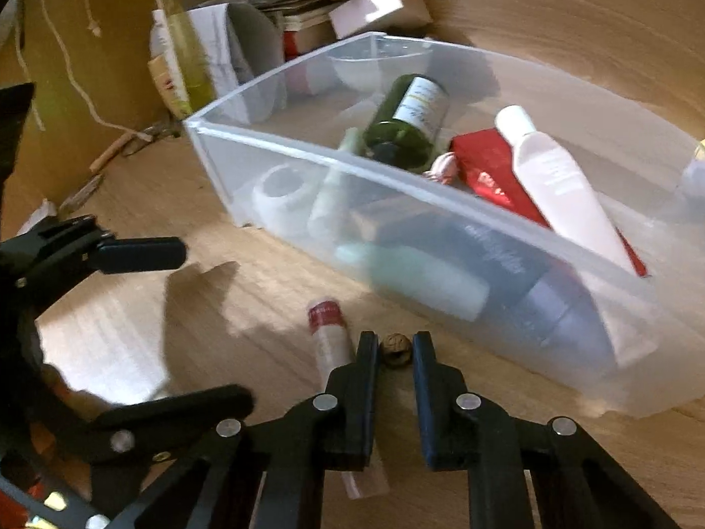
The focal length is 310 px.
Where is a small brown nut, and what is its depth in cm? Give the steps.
Position in the image: (395, 350)
Edges: (396, 332), (396, 368)
Span in pixels = 368 - 332 = 36 px
True span ~ 1.5 cm
Depth = focal length * true span / span in pixels = 310 * 1.5 / 36 = 12.9 cm
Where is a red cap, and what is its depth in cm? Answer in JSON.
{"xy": [325, 315], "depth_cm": 13.3}
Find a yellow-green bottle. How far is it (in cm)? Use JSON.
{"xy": [182, 42], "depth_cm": 20.2}
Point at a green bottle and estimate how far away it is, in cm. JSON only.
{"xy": [410, 120], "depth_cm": 15.8}
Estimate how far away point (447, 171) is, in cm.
17.2
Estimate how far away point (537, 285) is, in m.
0.079
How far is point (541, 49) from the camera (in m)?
0.216
